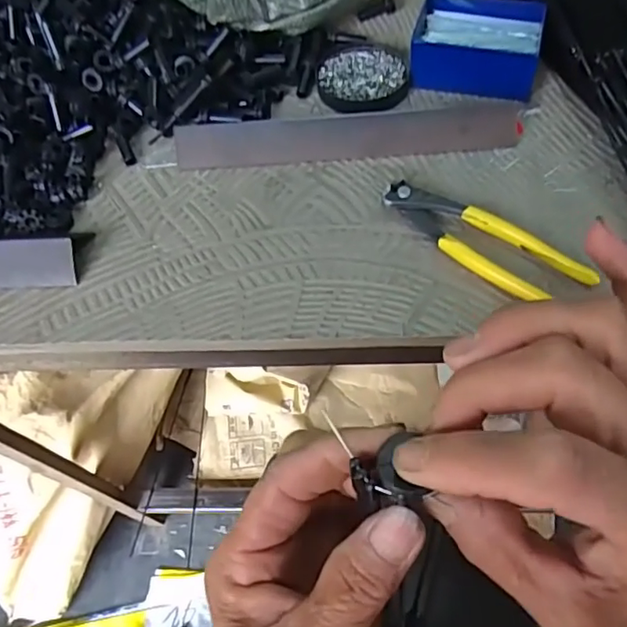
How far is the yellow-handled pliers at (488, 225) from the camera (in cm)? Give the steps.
Opposite edges: (401, 180), (586, 286)
True size across the view ≈ 15.6 cm
Apparent size = √((586 − 401)² + (286 − 180)²) = 213 px
Focal length ≈ 560 px
Distance from the camera = focal length × true size / apparent size = 560 × 15.6 / 213 = 41.0 cm
